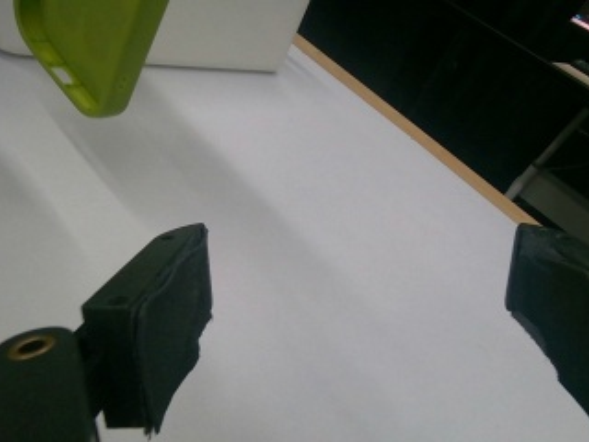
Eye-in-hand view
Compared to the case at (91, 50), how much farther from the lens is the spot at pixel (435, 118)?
1.44 m
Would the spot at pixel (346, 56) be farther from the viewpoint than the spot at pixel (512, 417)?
yes
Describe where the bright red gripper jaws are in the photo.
The jaws are dark, not red; they're at the lower left and right.
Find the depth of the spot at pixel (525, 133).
1.53 m
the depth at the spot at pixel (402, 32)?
1.43 m
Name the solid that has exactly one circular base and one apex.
A cone
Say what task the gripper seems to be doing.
Possibly reaching for an object on a table
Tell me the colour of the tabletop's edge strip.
The edge strip is a light brown, wood-like colour.
